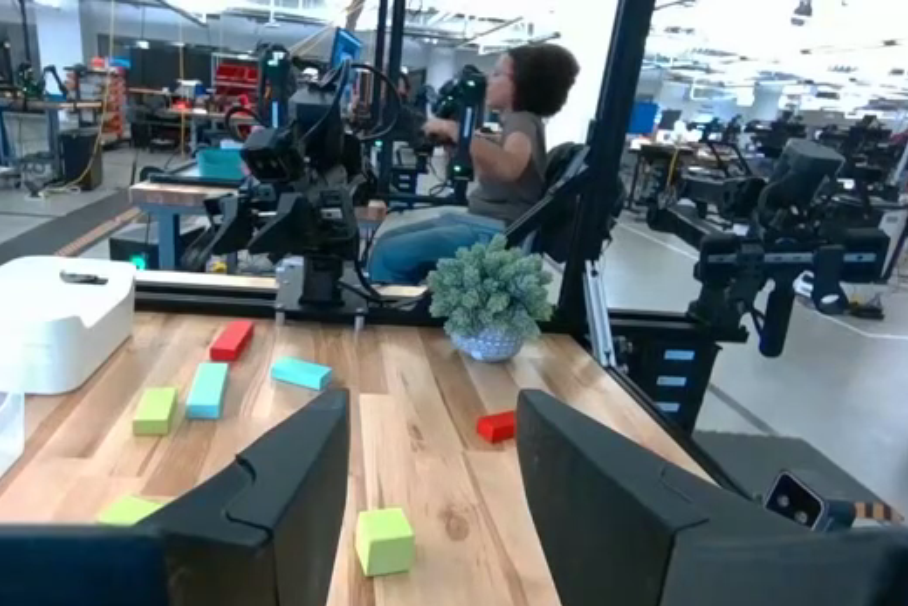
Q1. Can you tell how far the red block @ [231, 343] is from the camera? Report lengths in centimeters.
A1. ~64.6 centimeters

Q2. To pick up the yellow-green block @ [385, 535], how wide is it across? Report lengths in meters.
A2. ~0.037 meters

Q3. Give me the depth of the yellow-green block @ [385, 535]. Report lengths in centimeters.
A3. ~35.8 centimeters

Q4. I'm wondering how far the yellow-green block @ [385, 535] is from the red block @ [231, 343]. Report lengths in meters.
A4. ~0.355 meters

